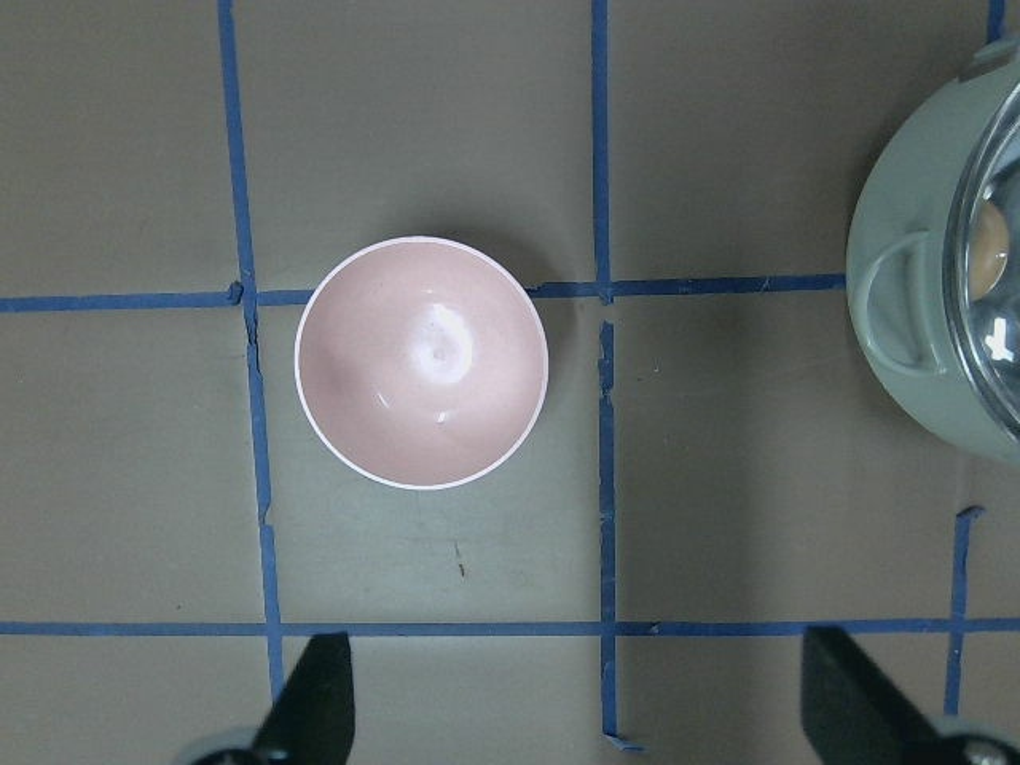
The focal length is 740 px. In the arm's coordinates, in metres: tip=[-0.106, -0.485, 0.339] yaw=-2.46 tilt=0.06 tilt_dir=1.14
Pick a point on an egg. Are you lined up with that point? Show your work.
Egg: at (990, 239)
Spot straight below the gripper: (559, 403)
Offset right in the image: about 0.232 m
Offset up in the image: about 0.102 m
Image right, in the arm's axes = (cos(yaw), sin(yaw)) = (cos(-2.46), sin(-2.46)) = (-0.777, -0.630)
Image up, in the arm's axes = (-sin(yaw), cos(yaw)) = (0.630, -0.777)
Move = offset right * image right + offset up * image up = 0.232 * (-0.777, -0.630) + 0.102 * (0.630, -0.777) = (-0.116, -0.225) m
Goal = tip + move = (-0.106, -0.485) + (-0.116, -0.225) = (-0.222, -0.710) m
Distance to move = sqrt((-0.116)^2 + (-0.225)^2) = 0.253 m
Lined up (within 0.02 m)? 0.253 >= 0.02, so no
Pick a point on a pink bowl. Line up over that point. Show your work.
Pink bowl: at (423, 354)
Spot straight below the gripper: (559, 403)
Offset right in the image: about -0.090 m
Offset up in the image: about 0.035 m
Image right, in the arm's axes = (cos(yaw), sin(yaw)) = (cos(-2.46), sin(-2.46)) = (-0.777, -0.630)
Image up, in the arm's axes = (-sin(yaw), cos(yaw)) = (0.630, -0.777)
Move = offset right * image right + offset up * image up = -0.090 * (-0.777, -0.630) + 0.035 * (0.630, -0.777) = (0.092, 0.030) m
Goal = tip + move = (-0.106, -0.485) + (0.092, 0.030) = (-0.014, -0.455) m
Distance to move = sqrt(0.092^2 + 0.030^2) = 0.097 m
Lined up before the move (within 0.02 m)? 0.097 >= 0.02, so no
